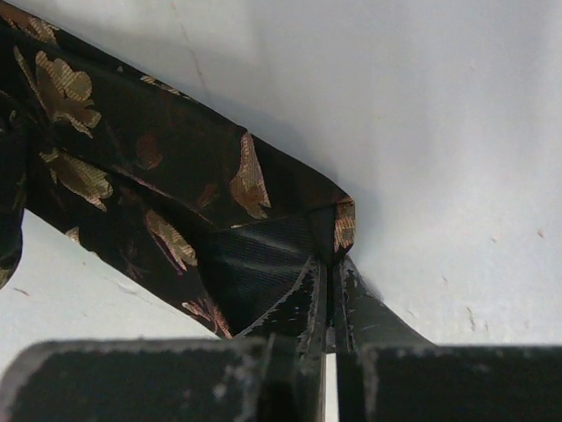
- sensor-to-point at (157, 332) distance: 189 mm
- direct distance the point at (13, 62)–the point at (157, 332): 112 mm
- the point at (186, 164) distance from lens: 146 mm
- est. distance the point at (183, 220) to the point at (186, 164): 22 mm
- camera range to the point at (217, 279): 162 mm
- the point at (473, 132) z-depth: 120 mm
